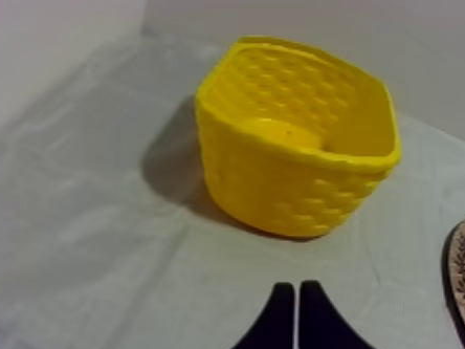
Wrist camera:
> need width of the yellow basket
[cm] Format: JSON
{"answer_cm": 17.2}
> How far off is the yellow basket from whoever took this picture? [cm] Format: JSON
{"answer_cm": 31.7}
